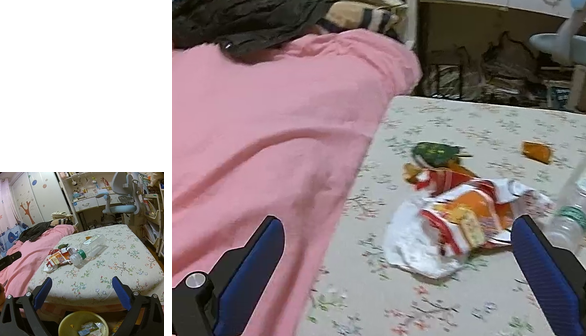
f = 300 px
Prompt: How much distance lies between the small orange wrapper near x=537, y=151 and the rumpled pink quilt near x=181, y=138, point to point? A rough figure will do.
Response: 50 cm

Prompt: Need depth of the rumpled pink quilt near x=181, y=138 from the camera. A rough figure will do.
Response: 32 cm

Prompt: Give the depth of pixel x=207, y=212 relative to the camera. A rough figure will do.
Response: 24 cm

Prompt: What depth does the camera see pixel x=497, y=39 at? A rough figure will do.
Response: 161 cm

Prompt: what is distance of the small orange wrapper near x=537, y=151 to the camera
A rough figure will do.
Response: 40 cm

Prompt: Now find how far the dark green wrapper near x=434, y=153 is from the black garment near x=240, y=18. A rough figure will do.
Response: 77 cm

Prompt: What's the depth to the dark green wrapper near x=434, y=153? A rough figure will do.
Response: 38 cm

